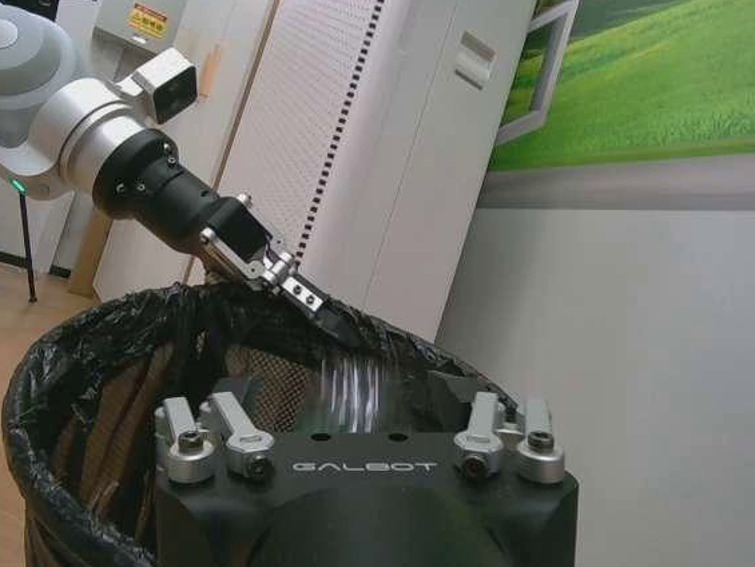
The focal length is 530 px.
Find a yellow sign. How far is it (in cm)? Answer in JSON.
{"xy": [144, 19], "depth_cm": 292.7}
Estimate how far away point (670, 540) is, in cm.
68.3
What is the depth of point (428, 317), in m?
0.865
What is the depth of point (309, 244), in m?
0.763
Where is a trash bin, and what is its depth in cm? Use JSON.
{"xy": [88, 387], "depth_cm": 24.5}
